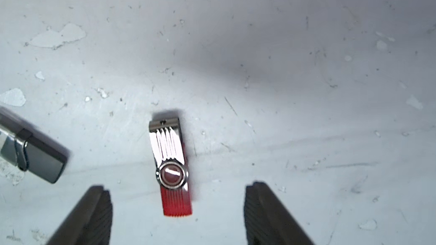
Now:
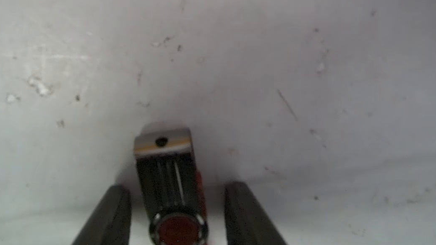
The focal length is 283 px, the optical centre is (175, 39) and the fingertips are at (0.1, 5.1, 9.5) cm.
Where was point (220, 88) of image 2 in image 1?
[194, 95]
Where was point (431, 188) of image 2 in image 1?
[321, 160]
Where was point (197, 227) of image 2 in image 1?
[182, 172]
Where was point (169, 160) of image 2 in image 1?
[167, 130]
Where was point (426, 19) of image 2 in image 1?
[298, 60]
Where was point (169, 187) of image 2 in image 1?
[168, 147]
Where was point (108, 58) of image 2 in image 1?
[137, 78]
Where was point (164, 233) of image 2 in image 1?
[164, 174]
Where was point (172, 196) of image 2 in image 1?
[169, 152]
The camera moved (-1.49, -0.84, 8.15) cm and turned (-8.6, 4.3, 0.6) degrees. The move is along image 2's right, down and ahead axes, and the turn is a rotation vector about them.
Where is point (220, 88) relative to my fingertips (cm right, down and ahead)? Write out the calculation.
Match in image 1: (194, 95)
Lens distortion: small
Corrected for the turn = (194, 95) rotated by (8.6, -4.3, -0.6) degrees = (173, 52)
Shift in x = 173 - 220 = -47 px
Pixels from centre = 173 - 175 = -2 px
Depth = (focal length * move right - pixels from centre * move ahead) / shift = (283 * (-1.49) - (-2) * 8.15) / (-47) = (-421.67 - (-16.3)) / (-47) = -405.37 / (-47) = 8.6 cm
Right of the camera = (x - centre x) * depth / focal length = (220 - 175) * 8.6 / 283 = 1.4 cm
Down from the camera = (y - centre y) * depth / focal length = (88 - 39) * 8.6 / 283 = 1.5 cm
From the fingertips = (right, down, depth) - fingertips = (1.4, 1.5, 8.6) - (0.1, 5.1, 9.5) = (1.3, -3.6, -0.9) cm
Between the fingers? no
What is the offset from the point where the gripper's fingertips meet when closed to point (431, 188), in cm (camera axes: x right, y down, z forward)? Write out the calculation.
Match in image 1: (321, 160)
Lens distortion: small
Corrected for the turn = (321, 160) rotated by (8.6, -4.3, -0.6) degrees = (290, 108)
Shift in x = 290 - 431 = -141 px
Pixels from centre = 290 - 175 = 115 px
Depth = (focal length * move right - pixels from centre * move ahead) / shift = (283 * (-1.49) - 115 * 8.15) / (-141) = (-421.67 - 937.25) / (-141) = -1358.92 / (-141) = 9.6 cm
Right of the camera ≈ 8.8 cm
Down from the camera ≈ 4.8 cm
From the fingertips = (right, down, depth) - fingertips = (8.8, 4.8, 9.6) - (0.1, 5.1, 9.5) = (8.7, -0.3, 0.1) cm
Between the fingers? no
